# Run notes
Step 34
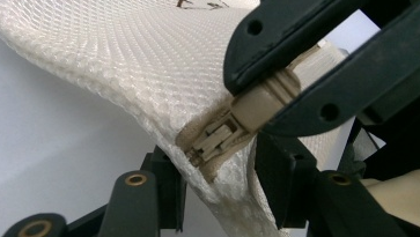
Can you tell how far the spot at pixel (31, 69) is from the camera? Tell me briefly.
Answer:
11.1 centimeters from the camera.
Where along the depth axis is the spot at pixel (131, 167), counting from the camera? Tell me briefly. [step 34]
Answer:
About 11.1 centimeters.
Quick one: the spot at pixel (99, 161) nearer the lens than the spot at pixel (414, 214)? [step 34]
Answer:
Yep
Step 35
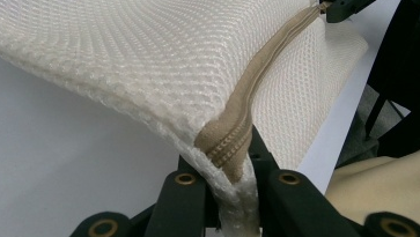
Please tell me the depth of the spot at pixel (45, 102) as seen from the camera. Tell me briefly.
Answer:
Close to 11.8 centimeters.
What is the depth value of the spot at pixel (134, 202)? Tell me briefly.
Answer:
Roughly 11.3 centimeters from the viewpoint.
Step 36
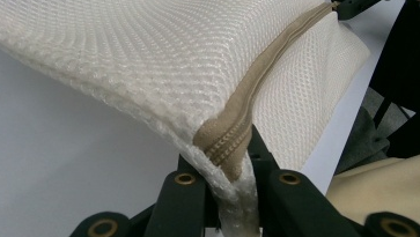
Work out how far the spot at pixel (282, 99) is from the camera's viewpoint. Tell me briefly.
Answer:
It's 17.2 centimeters away.
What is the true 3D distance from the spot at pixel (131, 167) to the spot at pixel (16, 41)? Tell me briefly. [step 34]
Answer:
It's about 6.7 centimeters.
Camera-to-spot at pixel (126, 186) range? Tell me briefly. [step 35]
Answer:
It's 11.5 centimeters away.
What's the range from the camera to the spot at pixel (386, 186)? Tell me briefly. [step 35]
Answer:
The depth is 23.1 centimeters.
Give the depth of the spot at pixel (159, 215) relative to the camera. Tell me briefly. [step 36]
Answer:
I'd say 5.7 centimeters.
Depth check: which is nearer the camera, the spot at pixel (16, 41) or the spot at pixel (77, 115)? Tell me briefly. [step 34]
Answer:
It looks like the spot at pixel (16, 41) is nearer.
